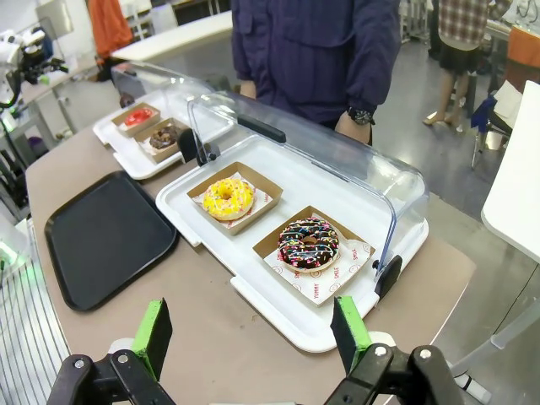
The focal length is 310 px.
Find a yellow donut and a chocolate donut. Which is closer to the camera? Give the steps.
Yellow donut: pixel (228, 202), depth ≈ 54.8 cm
Chocolate donut: pixel (308, 242), depth ≈ 45.8 cm
Comparison: 45.8 < 54.8
Closer: chocolate donut
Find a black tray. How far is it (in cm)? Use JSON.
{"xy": [107, 235], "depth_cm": 57.0}
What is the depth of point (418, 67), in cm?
330.4
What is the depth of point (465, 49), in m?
1.659
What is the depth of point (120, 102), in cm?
93.1
